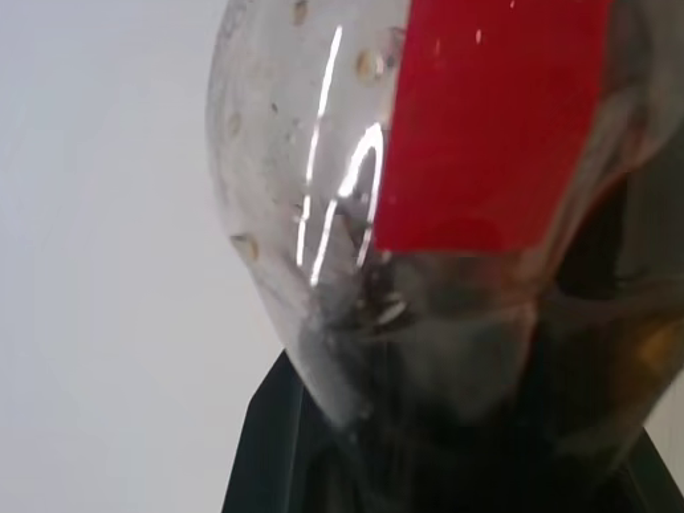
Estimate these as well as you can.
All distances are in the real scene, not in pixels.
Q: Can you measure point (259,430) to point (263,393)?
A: 0.6 centimeters.
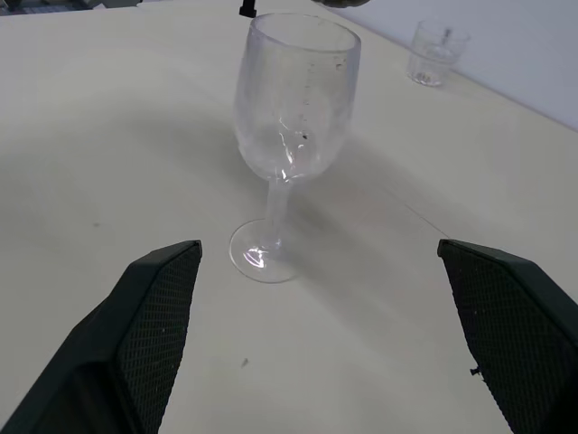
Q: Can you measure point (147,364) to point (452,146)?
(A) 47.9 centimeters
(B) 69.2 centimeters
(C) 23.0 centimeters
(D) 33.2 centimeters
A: (A) 47.9 centimeters
